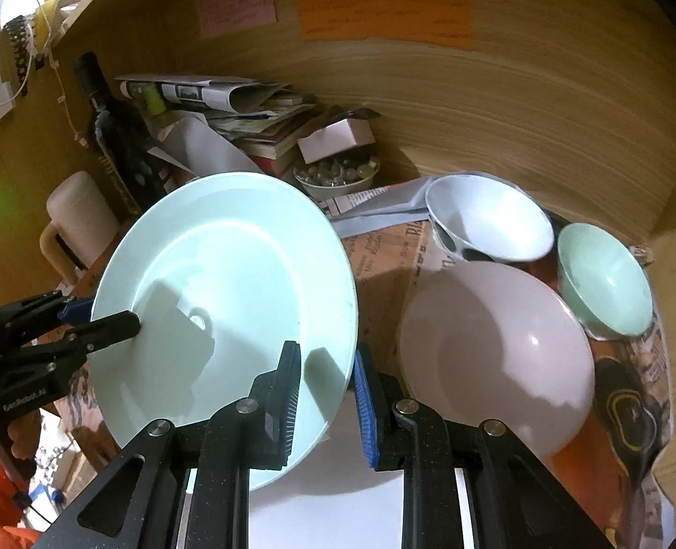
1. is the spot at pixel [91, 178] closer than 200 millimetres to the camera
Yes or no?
No
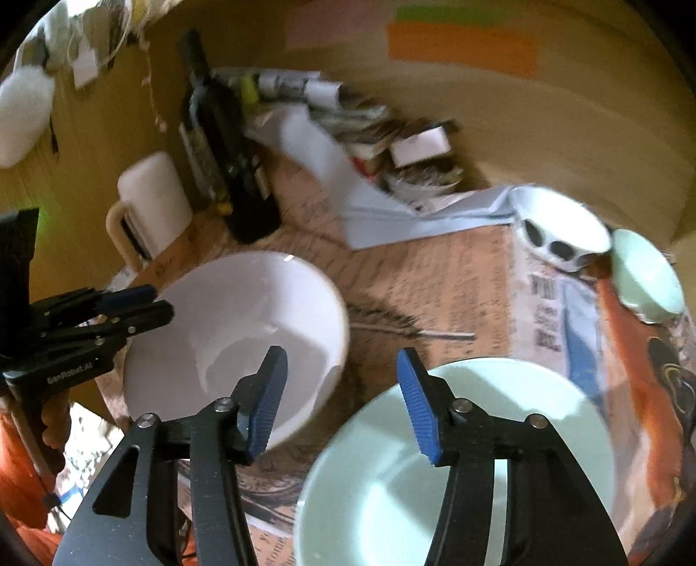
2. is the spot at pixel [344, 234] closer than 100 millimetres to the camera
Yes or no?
No
